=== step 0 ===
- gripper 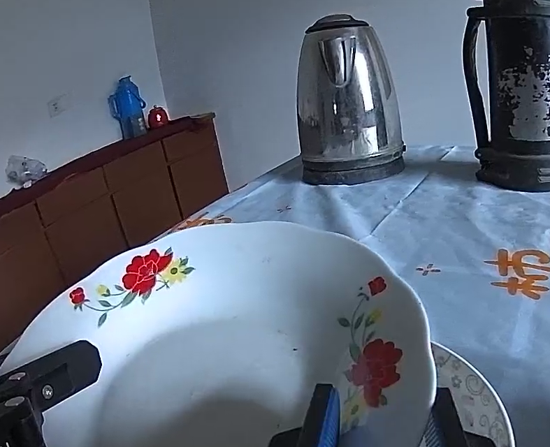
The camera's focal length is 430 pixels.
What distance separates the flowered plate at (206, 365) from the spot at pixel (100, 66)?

I get 2.67m.

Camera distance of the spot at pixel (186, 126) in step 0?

2.40m, roughly.

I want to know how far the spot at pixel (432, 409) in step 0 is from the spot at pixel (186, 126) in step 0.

About 2.45m apart.

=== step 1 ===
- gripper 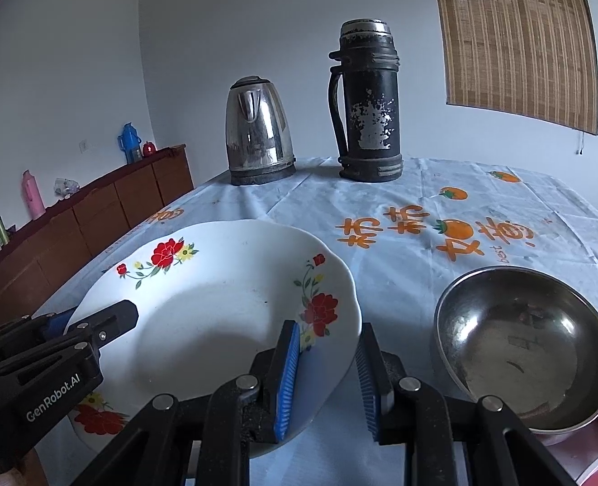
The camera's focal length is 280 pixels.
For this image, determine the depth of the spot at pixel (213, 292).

Approximately 0.18m.

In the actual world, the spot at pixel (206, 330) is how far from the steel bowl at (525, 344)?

Somewhere around 0.21m.

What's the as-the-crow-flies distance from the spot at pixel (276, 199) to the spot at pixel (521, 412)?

Somewhere around 0.47m.

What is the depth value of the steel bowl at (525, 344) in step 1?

Maybe 0.13m.

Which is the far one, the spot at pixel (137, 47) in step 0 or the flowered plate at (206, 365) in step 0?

The spot at pixel (137, 47) in step 0 is more distant.

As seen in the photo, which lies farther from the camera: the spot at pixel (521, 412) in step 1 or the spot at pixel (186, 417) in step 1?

The more distant is the spot at pixel (521, 412) in step 1.

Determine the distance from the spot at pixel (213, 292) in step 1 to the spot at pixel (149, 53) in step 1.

approx 2.94m

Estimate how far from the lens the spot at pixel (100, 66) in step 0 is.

Approximately 2.38m.

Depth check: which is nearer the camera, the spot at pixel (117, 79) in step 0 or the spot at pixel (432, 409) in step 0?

The spot at pixel (432, 409) in step 0, I think.

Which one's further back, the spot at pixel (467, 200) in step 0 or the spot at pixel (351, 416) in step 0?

The spot at pixel (467, 200) in step 0, by depth.

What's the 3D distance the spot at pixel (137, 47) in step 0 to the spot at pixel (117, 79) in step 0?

approx 0.27m

